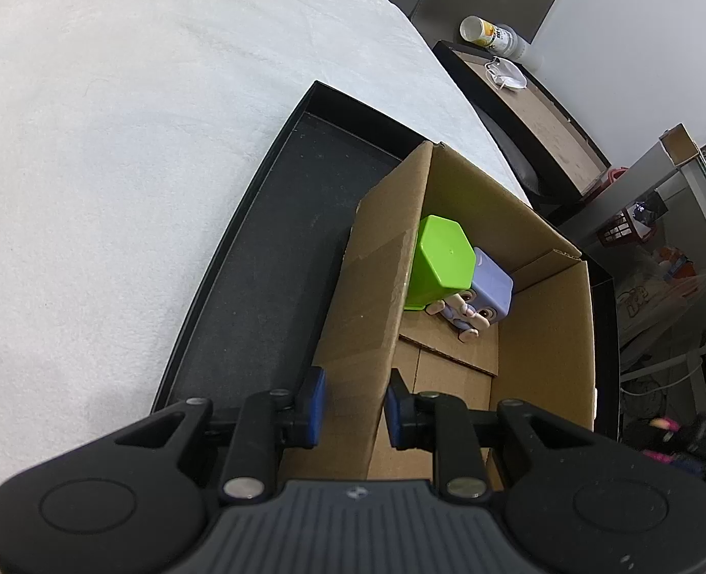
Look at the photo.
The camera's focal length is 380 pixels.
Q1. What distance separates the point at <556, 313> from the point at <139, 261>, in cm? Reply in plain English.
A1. The real-world distance between the point at <556, 313> and the point at <139, 261> is approximately 27.3cm.

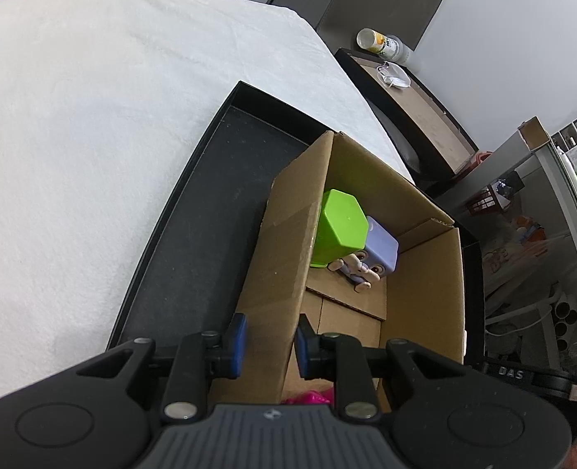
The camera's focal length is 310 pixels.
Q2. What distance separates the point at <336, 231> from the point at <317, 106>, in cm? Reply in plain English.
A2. The real-world distance between the point at <336, 231> and the point at <317, 106> is approximately 24.7cm.

